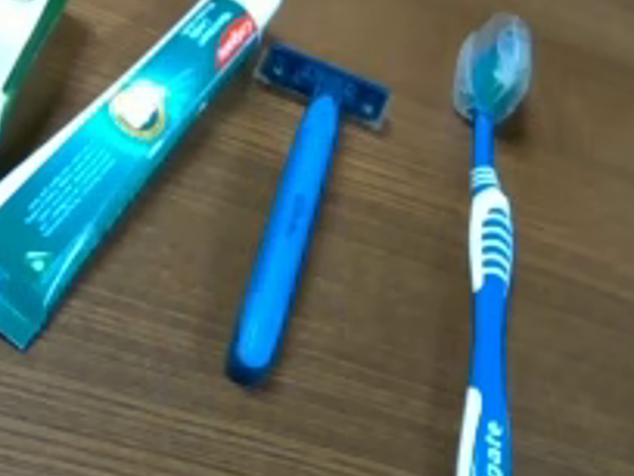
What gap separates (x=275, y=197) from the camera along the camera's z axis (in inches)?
11.36

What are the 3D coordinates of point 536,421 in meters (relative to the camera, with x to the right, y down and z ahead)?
(0.058, 0.049, 0.277)

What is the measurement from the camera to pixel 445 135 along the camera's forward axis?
33.2cm

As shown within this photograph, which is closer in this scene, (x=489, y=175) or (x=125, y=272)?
(x=125, y=272)

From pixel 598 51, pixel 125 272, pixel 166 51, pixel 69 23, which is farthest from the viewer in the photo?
pixel 598 51

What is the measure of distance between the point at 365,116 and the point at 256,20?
47 mm

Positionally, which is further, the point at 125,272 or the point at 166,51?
the point at 166,51

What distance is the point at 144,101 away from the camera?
0.27 m

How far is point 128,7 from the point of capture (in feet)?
1.02

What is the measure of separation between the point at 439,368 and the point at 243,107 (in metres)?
0.10

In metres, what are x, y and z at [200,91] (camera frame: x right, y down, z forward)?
(-0.033, -0.041, 0.277)

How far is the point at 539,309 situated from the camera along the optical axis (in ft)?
0.99

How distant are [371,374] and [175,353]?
5.3cm

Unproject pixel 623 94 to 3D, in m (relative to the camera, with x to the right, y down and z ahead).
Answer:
(0.113, -0.053, 0.382)

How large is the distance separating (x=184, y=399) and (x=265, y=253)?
0.04m

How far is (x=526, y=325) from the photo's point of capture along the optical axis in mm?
297

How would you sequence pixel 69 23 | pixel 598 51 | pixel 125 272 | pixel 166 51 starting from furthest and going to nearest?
1. pixel 598 51
2. pixel 69 23
3. pixel 166 51
4. pixel 125 272

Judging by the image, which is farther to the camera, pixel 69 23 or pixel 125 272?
pixel 69 23

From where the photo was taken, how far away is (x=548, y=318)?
0.990 feet

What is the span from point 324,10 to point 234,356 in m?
0.15

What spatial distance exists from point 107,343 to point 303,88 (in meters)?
0.11

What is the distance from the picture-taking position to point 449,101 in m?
0.34

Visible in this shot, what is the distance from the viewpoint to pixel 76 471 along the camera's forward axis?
222mm
